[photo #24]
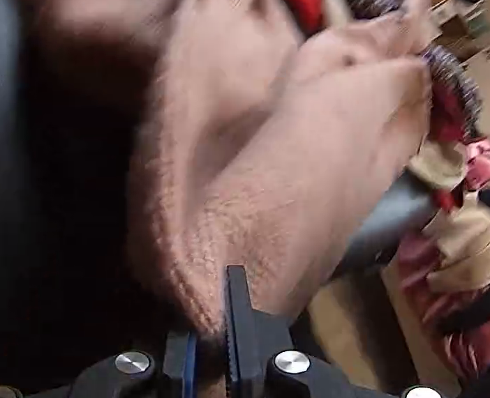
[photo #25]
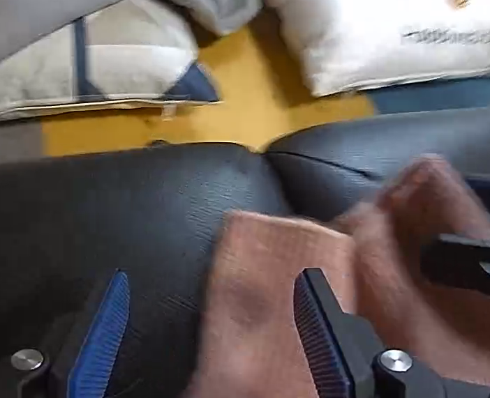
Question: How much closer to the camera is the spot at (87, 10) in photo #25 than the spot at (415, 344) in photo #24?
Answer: 92.9 cm

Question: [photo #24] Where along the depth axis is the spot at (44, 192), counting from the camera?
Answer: 19.4 cm

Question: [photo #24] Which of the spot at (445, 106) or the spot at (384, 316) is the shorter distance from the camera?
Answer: the spot at (445, 106)

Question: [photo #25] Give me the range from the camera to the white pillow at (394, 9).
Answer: 45.8 cm

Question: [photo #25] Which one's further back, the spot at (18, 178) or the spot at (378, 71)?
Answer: the spot at (378, 71)

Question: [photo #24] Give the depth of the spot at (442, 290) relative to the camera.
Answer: 115.2 cm

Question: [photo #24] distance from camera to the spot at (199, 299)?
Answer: 11.1 cm

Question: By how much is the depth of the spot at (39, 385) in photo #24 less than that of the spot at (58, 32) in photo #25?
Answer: 16.4 cm

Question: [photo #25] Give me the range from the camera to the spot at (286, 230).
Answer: 15.6 cm

